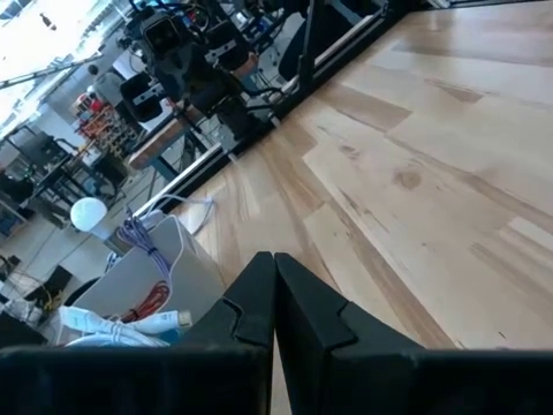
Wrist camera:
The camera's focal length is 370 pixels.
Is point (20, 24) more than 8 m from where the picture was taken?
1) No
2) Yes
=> 1
